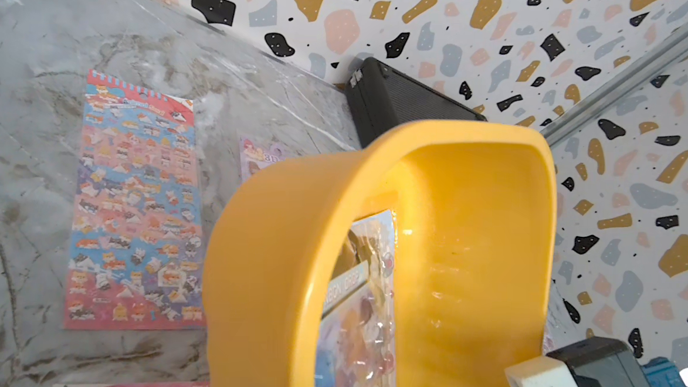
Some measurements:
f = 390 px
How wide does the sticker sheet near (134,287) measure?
9.2 centimeters

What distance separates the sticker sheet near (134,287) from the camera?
27.2 centimeters

